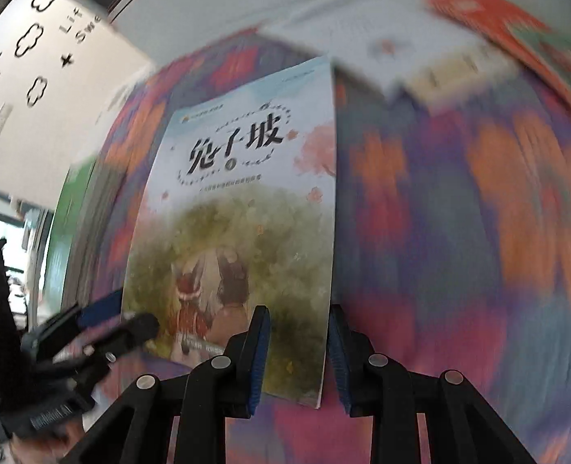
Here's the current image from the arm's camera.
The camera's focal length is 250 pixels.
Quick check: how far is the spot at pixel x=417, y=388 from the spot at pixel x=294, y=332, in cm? 7.0 centimetres.
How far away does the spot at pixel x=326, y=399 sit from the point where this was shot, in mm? 113 millimetres.
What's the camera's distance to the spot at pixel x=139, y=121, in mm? 307 millimetres.
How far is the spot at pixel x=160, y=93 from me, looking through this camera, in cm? 31.1 centimetres.
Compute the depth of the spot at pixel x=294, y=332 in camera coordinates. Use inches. 4.7 inches.
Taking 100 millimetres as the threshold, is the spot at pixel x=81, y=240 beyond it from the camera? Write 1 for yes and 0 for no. 1
